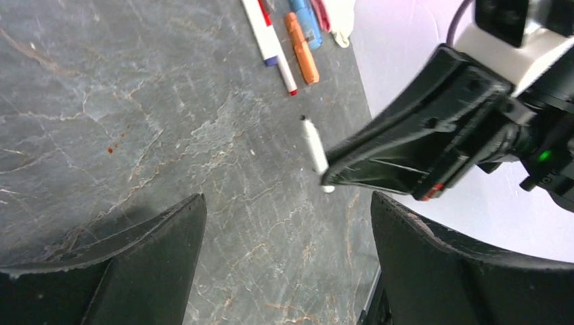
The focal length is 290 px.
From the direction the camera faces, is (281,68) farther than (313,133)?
Yes

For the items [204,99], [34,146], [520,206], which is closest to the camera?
[34,146]

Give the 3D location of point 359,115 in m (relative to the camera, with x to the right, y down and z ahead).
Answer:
(0.127, -0.090, 0.547)

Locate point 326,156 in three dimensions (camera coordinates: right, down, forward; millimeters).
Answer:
(24, -5, 204)

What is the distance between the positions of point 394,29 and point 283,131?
1.563 feet

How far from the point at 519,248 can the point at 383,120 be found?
0.609m

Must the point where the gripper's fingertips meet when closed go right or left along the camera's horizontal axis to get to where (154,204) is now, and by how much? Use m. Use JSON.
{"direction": "left", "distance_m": 0.068}

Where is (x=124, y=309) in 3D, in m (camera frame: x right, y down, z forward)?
(-0.043, 0.038, 0.074)

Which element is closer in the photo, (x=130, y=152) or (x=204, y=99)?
(x=130, y=152)

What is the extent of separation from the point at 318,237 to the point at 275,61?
7.05 inches

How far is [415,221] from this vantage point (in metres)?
0.102

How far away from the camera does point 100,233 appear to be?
4.91 inches

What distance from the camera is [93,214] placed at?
0.406ft

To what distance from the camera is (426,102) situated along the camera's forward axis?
202mm

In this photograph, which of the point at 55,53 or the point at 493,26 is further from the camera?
the point at 493,26

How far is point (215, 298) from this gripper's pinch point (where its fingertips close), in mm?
77

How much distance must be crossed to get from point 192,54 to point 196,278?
0.468 ft

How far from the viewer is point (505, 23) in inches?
6.99

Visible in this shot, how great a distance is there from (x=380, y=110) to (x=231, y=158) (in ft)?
1.717

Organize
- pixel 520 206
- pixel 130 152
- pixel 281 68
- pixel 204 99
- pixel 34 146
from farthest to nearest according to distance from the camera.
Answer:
pixel 520 206
pixel 281 68
pixel 204 99
pixel 130 152
pixel 34 146

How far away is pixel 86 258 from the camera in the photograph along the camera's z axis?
7.2 centimetres

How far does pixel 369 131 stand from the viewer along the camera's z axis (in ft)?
0.676

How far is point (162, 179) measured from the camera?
0.157 metres

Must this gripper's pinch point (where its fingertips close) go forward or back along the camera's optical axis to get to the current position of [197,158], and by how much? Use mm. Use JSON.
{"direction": "forward", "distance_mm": 32}

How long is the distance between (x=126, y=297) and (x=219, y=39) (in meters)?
0.200

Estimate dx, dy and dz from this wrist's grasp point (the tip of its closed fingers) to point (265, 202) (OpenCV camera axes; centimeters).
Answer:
(-1.9, 1.3, 8.3)

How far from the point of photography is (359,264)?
15.19 inches
